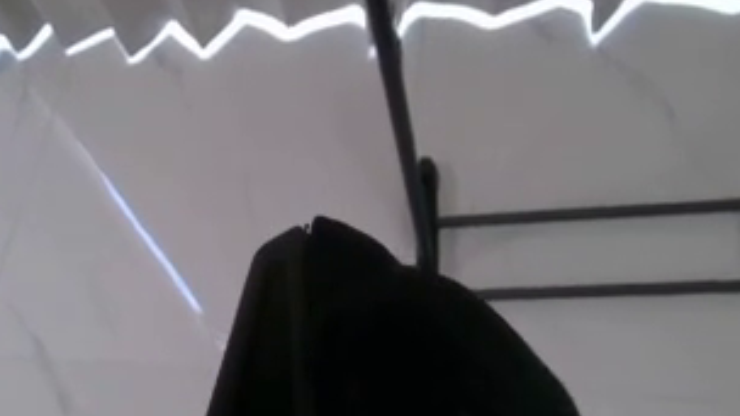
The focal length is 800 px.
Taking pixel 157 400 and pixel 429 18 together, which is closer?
pixel 157 400

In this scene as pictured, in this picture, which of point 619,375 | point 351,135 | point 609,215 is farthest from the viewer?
point 351,135

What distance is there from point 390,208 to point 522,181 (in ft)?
0.755

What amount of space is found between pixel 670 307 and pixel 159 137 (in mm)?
983

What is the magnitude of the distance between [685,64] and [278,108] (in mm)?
736

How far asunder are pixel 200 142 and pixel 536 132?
2.083 feet

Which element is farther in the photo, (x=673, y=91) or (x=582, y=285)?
(x=673, y=91)

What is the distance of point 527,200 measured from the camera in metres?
1.424

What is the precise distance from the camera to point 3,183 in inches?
62.56

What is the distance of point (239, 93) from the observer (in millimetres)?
1621

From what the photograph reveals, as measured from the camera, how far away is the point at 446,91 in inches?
61.48

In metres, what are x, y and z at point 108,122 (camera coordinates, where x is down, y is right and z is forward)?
(-0.180, -0.552, 1.629)

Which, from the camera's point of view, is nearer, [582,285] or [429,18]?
[582,285]

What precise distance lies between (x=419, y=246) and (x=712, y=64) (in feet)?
2.132

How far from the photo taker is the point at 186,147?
5.162 feet

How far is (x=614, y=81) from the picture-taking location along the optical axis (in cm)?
152.5

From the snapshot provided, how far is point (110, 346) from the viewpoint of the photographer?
4.481 ft

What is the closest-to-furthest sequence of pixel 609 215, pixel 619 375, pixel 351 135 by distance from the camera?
pixel 619 375, pixel 609 215, pixel 351 135

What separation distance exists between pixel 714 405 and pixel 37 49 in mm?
1507

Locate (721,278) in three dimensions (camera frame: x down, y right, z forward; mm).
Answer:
(114, 533, 1307)

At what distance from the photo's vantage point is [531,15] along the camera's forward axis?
1620 millimetres

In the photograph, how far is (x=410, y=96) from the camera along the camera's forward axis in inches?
61.88

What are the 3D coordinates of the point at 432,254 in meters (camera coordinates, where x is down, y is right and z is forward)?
(0.079, 0.097, 1.331)
